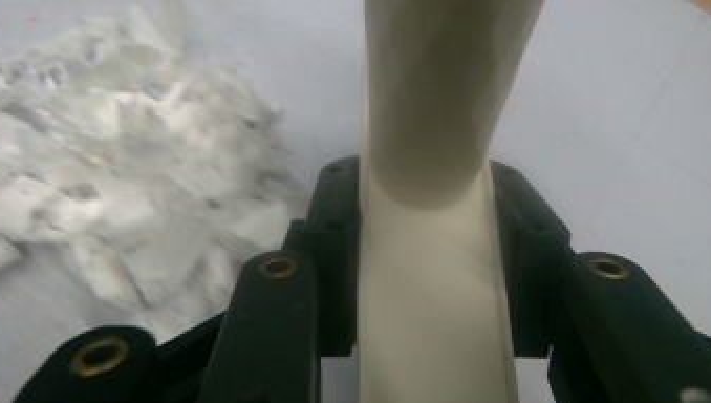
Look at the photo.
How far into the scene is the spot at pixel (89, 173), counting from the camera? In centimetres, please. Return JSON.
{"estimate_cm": 16.4}
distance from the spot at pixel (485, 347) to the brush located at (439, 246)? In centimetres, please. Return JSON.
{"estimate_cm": 2.0}
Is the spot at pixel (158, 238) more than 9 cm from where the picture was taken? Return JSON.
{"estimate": true}
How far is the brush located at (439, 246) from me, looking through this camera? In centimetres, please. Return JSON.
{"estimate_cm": 8.7}
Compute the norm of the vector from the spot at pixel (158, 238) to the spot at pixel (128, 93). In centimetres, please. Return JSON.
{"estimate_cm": 6.9}
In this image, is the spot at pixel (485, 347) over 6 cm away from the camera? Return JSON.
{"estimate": true}
